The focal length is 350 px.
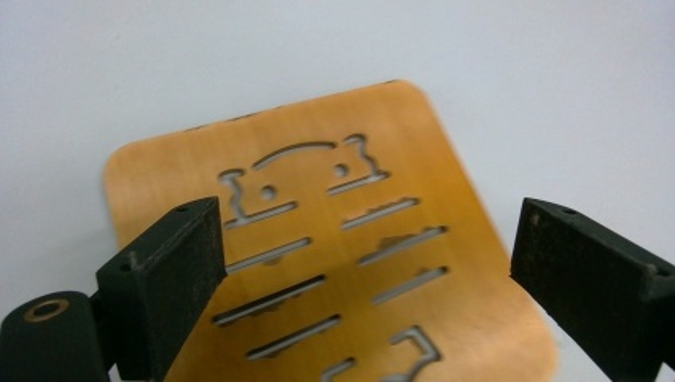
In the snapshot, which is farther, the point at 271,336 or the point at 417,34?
the point at 417,34

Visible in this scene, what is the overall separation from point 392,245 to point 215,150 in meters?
0.080

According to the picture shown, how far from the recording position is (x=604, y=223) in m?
0.164

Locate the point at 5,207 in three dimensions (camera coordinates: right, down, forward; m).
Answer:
(-0.116, 0.006, 0.120)

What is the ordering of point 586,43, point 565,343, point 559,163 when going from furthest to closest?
point 586,43 → point 559,163 → point 565,343

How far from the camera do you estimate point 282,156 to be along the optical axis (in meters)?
0.141

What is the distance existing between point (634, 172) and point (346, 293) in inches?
6.56

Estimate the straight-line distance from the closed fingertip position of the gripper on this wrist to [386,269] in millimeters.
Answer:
32

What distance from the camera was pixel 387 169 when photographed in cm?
14.8

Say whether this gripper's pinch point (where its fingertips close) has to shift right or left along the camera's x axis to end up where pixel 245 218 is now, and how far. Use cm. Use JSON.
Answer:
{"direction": "left", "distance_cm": 4.4}

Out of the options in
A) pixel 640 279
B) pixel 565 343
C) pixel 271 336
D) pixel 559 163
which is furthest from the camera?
pixel 559 163

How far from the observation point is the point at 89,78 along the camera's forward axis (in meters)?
0.141

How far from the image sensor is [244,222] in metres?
0.130

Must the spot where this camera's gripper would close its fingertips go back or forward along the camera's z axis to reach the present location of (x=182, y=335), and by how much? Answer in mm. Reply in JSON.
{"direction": "back", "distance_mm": 41}

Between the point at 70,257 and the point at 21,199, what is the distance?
1.11 inches

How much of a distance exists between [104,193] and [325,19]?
0.128 meters

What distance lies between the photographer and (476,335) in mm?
134

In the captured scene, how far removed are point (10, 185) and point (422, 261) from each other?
15.4cm

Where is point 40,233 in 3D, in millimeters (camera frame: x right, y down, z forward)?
(-103, 15, 119)

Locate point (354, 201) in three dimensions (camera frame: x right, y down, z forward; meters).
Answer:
(0.007, 0.004, 0.140)

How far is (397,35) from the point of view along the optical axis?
0.591 feet

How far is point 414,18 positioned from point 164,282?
181 millimetres

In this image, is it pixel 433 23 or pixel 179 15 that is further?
pixel 433 23

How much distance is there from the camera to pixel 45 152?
0.129m

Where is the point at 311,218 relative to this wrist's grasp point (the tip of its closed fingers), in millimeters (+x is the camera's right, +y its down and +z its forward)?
(-20, 3, 21)

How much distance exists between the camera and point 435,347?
0.423 ft

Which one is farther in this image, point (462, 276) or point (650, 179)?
point (650, 179)
